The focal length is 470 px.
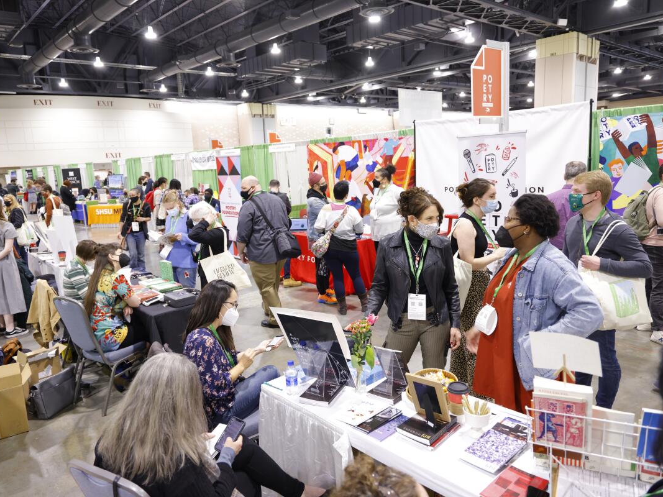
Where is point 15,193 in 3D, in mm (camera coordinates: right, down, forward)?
(-8337, -1452, 12138)

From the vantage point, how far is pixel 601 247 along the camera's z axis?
2.30 m

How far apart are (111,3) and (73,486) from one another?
24.7 feet

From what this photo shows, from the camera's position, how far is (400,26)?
8836 mm

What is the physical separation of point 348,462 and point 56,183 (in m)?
16.6

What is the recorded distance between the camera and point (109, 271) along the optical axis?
10.8 feet

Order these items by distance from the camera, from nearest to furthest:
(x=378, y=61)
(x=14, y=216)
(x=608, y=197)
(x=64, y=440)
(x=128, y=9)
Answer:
(x=608, y=197) → (x=64, y=440) → (x=14, y=216) → (x=128, y=9) → (x=378, y=61)

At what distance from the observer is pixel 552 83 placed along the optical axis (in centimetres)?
876

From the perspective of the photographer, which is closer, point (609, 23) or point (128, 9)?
point (609, 23)

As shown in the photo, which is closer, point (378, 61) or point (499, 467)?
point (499, 467)

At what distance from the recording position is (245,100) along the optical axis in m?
18.0

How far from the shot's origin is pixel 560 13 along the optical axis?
27.6ft

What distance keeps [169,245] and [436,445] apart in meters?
3.81

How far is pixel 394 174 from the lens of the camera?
264 inches

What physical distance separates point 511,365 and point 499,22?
7.64 metres

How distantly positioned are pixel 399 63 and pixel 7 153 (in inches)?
503

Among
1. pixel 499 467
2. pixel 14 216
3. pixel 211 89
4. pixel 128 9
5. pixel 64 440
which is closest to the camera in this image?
pixel 499 467

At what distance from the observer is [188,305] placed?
364 cm

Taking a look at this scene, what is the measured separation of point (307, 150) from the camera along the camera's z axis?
8053mm

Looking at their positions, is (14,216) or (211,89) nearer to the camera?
(14,216)

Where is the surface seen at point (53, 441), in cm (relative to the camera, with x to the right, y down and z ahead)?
(-180, 125, 298)

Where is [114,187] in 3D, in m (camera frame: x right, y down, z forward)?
(-6.73, -1.88, 14.36)

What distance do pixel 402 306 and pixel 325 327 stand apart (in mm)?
648
